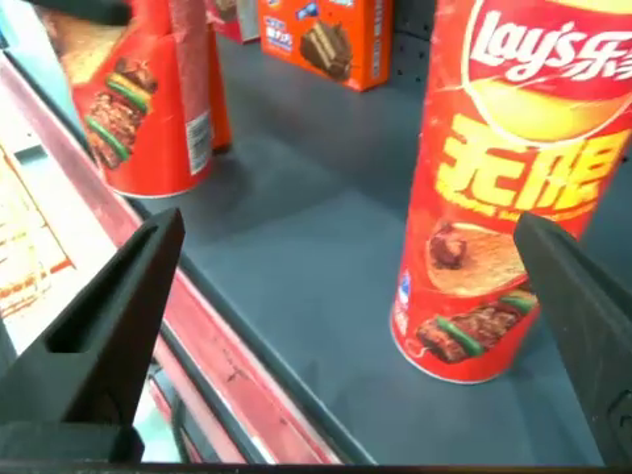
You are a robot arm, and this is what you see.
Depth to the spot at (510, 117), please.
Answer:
Roughly 11.8 centimetres.
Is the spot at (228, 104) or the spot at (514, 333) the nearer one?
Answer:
The spot at (514, 333).
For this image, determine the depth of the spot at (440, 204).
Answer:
Roughly 15.2 centimetres.
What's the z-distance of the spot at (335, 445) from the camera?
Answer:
Roughly 19.2 centimetres.
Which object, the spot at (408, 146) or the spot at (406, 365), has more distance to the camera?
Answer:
The spot at (408, 146).
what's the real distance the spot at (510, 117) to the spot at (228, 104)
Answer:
Roughly 36.4 centimetres.
